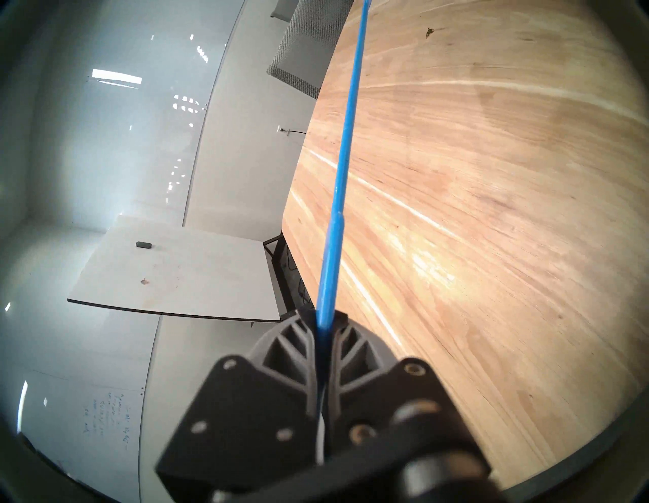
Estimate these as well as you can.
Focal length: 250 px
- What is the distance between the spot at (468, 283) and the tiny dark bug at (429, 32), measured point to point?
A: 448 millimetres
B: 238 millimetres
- A
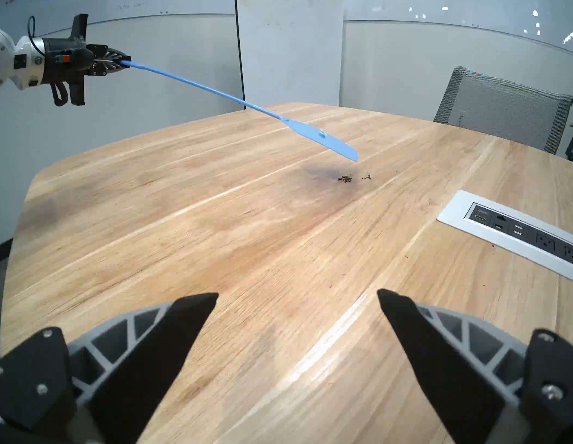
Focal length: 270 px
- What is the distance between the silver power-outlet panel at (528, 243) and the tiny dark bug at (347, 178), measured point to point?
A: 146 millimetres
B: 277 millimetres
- B
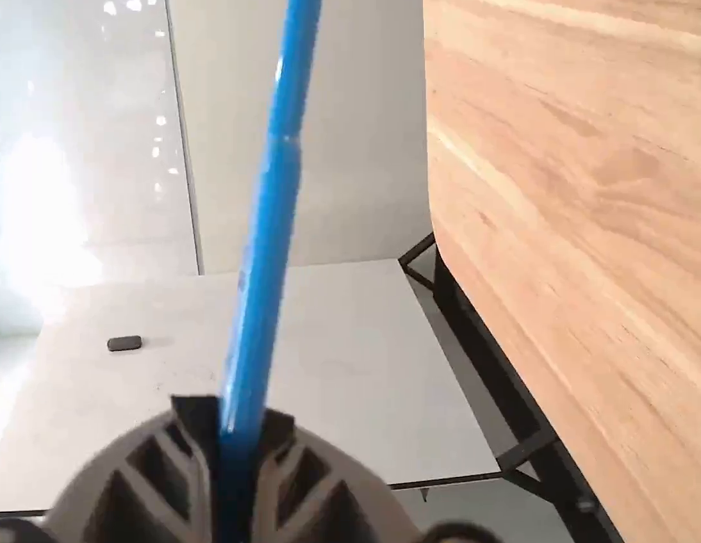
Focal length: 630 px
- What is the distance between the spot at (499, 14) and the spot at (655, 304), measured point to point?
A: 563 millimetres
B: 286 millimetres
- B
